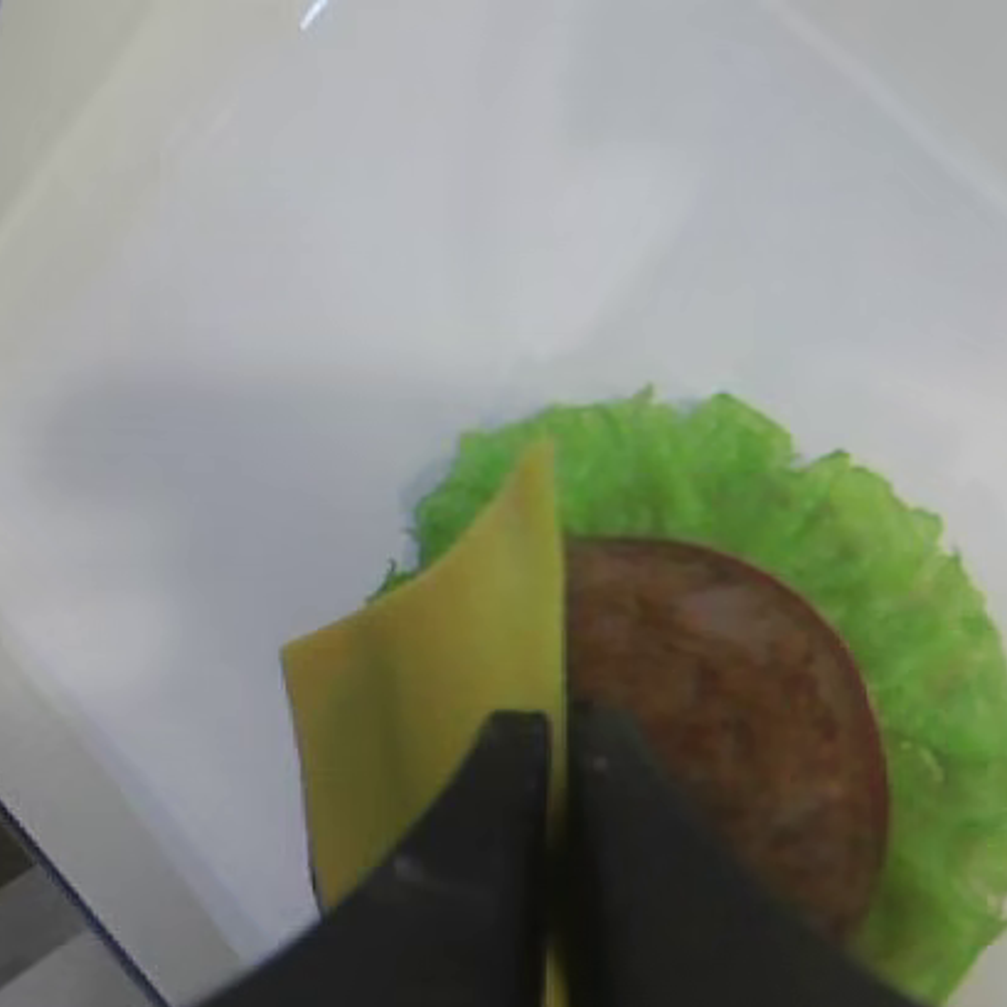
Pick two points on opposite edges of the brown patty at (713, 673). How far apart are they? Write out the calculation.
Real span ≈ 6.5 cm
Endpoints: (576, 539), (884, 840)
Span in the image = √((884 − 576)² + (840 − 539)²) = 431 px
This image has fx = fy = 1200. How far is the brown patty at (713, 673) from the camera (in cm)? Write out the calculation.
Depth = focal length × real span / span in the image = 1200 × 6.5 / 431 = 18.1 cm
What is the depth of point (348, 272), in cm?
24.5
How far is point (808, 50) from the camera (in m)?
0.221
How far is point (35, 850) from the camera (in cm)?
23.6
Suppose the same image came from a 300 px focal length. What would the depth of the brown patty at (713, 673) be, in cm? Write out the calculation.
Depth = focal length × real span / span in the image = 300 × 6.5 / 431 = 4.5 cm
